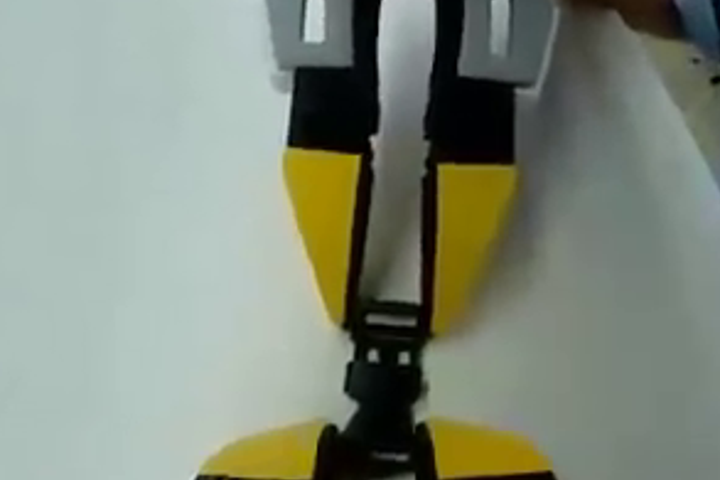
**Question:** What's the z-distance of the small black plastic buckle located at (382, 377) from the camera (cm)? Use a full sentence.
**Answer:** The distance from the camera to the small black plastic buckle located at (382, 377) is 12.9 centimetres.

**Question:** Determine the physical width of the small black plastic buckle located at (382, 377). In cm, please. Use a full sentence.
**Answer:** The small black plastic buckle located at (382, 377) has a width of 2.1 centimetres.

